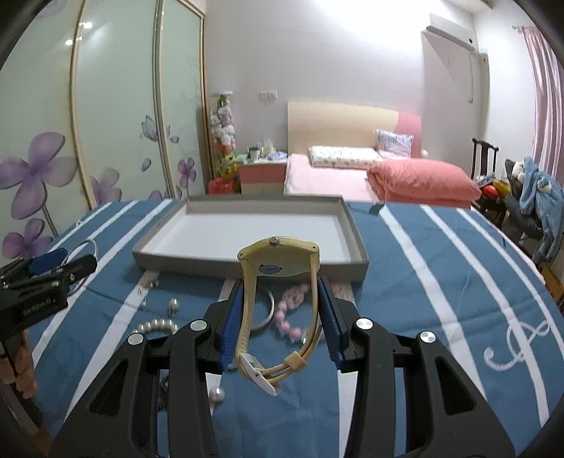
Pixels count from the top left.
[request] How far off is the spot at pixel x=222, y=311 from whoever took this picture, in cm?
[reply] 8.2 cm.
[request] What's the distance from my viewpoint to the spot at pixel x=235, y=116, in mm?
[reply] 2047 mm.
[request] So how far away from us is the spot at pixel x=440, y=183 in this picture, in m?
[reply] 0.986 m.
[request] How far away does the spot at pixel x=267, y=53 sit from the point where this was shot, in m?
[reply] 1.689 m.
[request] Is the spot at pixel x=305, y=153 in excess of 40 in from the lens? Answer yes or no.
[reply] Yes.
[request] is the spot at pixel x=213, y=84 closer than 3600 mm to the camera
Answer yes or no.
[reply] Yes.
